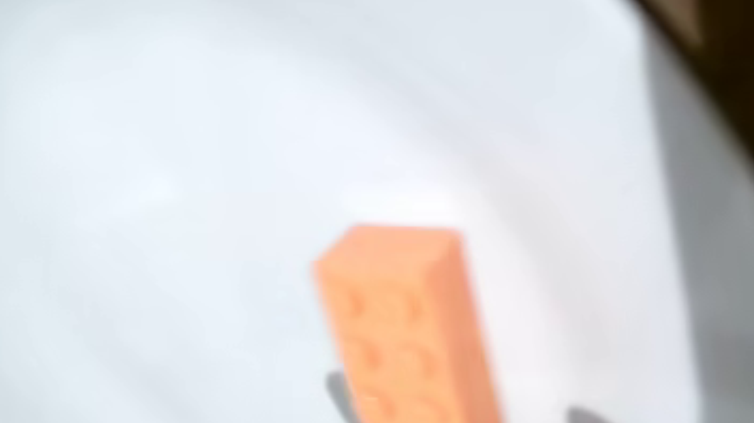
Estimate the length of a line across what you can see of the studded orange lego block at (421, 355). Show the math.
Actual size: about 1.9 cm
Endpoints: (346, 372), (481, 342)
Apparent size = sqrt((481 - 346)^2 + (372 - 342)^2) = 138 px
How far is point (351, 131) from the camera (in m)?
0.095
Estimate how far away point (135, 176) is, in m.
0.121
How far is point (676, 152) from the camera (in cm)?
6.5
